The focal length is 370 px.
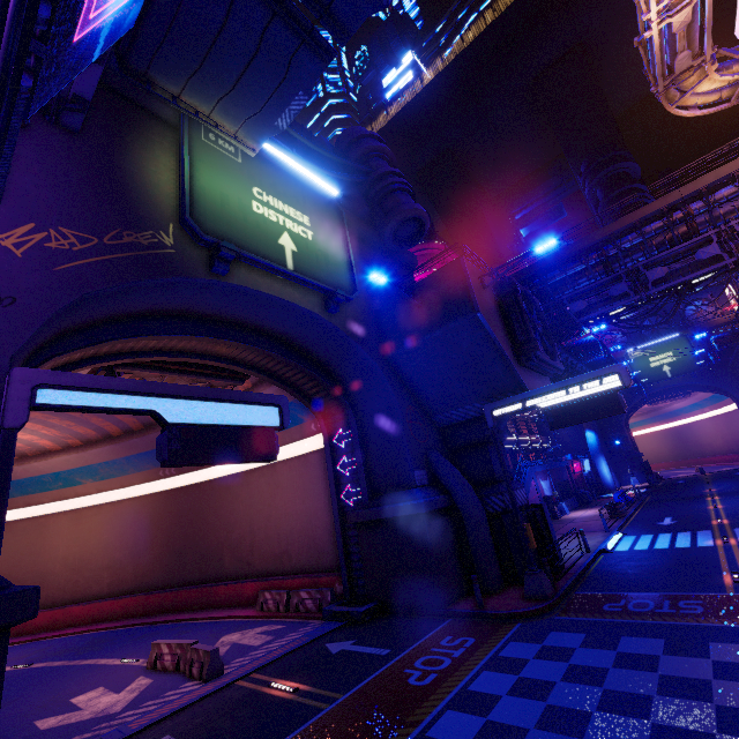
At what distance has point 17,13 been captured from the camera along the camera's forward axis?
4176 mm

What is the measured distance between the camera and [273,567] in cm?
2144

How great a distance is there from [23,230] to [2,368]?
134 inches

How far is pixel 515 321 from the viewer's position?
16.6 metres

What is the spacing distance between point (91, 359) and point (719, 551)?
25649mm

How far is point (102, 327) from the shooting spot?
37.2 ft

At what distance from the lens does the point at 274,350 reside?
16172 millimetres

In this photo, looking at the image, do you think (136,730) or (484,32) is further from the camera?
(484,32)

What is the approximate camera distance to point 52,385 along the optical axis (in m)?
6.14

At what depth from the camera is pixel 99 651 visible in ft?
58.4

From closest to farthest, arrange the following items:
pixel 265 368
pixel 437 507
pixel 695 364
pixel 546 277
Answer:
pixel 437 507 < pixel 265 368 < pixel 546 277 < pixel 695 364

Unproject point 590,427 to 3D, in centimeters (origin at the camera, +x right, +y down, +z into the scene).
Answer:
(3174, 837, 5303)

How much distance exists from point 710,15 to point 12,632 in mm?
54368

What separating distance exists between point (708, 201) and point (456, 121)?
6067cm

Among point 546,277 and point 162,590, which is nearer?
point 162,590

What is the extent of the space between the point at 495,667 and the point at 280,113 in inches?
650

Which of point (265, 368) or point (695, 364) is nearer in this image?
point (265, 368)

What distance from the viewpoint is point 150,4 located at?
8328mm

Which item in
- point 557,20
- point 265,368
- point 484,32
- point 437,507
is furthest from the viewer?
point 484,32

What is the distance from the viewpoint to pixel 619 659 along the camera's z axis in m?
8.71

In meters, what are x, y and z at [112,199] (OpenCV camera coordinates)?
(-7.16, -4.75, 10.30)

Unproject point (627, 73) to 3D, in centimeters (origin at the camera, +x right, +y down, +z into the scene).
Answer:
(4653, -5340, 6662)

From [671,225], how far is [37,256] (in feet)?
104
